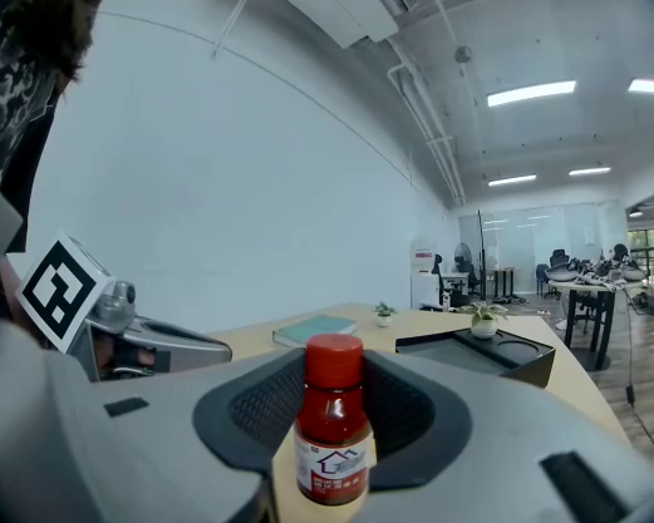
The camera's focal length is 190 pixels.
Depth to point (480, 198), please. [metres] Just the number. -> 4.31
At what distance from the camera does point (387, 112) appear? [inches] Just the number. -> 87
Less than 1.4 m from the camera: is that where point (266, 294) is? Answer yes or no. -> Yes.
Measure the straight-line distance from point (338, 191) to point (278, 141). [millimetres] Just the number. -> 531
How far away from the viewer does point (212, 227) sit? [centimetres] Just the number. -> 68
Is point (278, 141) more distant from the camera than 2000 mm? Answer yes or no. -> No.
